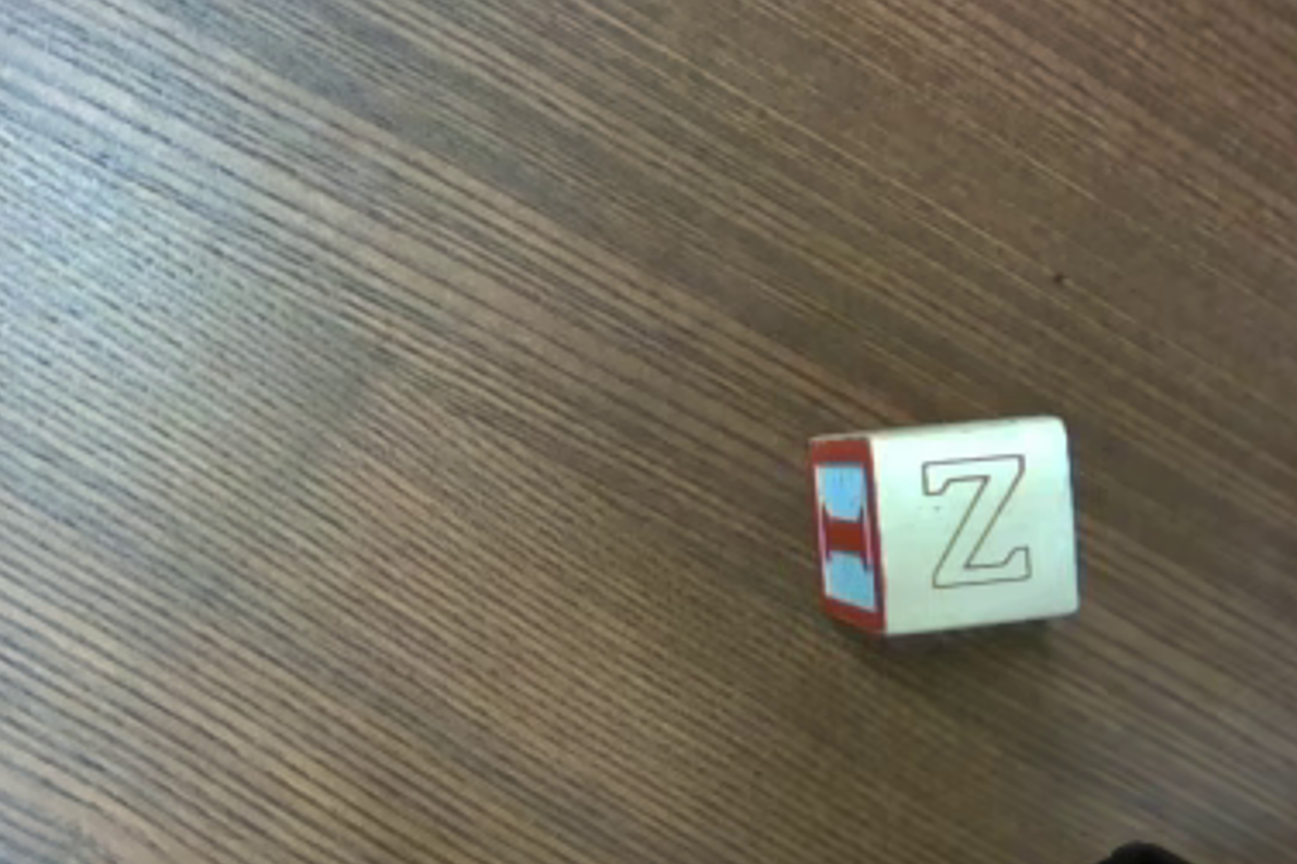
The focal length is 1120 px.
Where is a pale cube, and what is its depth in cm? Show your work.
Pixel: (944, 497)
Opposite edges: (818, 539), (1072, 515)
Apparent size = √((1072 - 818)² + (539 - 515)²) = 255 px
Physical size ≈ 3.8 cm
Distance from the camera = focal length · physical size / apparent size = 1120 · 3.8 / 255 = 16.7 cm
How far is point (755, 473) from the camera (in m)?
0.192
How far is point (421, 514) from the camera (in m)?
0.187
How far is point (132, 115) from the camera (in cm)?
18.1
